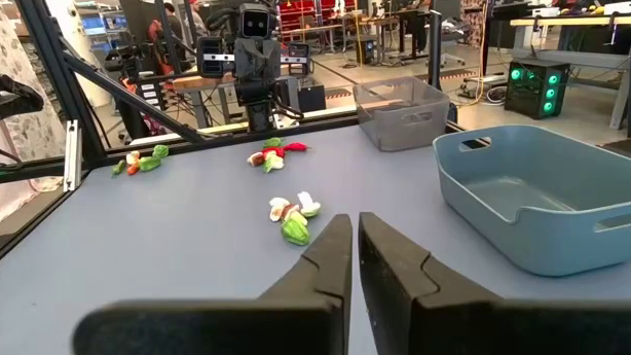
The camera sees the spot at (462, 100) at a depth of 431 centimetres.
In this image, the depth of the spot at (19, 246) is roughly 47 centimetres.
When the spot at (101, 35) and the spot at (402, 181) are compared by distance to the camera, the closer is the spot at (402, 181).
